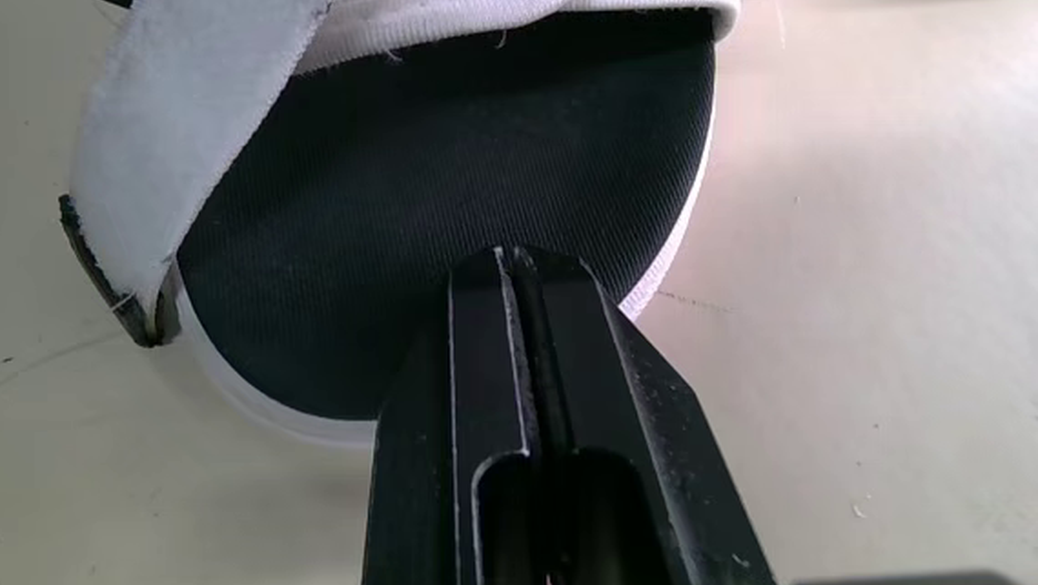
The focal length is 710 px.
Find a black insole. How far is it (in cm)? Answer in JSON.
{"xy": [554, 133], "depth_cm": 11.6}
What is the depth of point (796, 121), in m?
0.116
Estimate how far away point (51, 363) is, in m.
0.106
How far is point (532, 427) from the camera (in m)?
0.061
